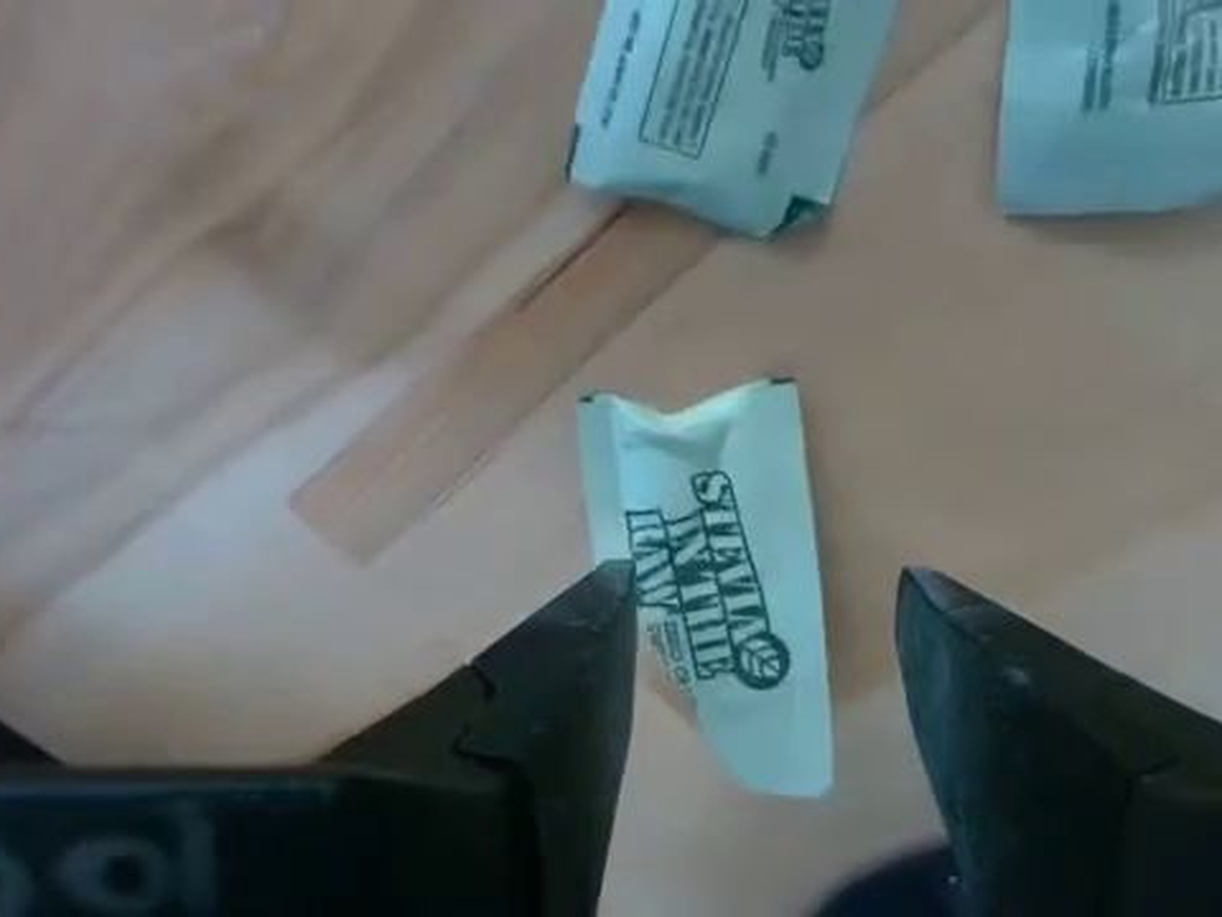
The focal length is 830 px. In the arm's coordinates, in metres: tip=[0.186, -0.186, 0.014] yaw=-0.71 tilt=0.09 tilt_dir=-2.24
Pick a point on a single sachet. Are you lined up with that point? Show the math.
Single sachet: at (724, 584)
Where the gripper would land: (773, 567)
Error right in the picture ≈ -0.007 m
Error up in the picture ≈ -0.004 m
Picture right, in the arm's axes = (cos(yaw), sin(yaw)) = (cos(-0.71), sin(-0.71)) = (0.758, -0.652)
Picture up, in the arm's axes = (-sin(yaw), cos(yaw)) = (0.652, 0.758)
Move = error right × picture right + error up × picture up = -0.007 × (0.758, -0.652) + (-0.004) × (0.652, 0.758) = (-0.008, 0.002) m
New position = tip + move = (0.186, -0.186) + (-0.008, 0.002) = (0.178, -0.184) m
Distance to move = √((-0.008)² + 0.002²) = 0.008 m
Lined up (within 0.02 m)? 0.008 < 0.02, so yes
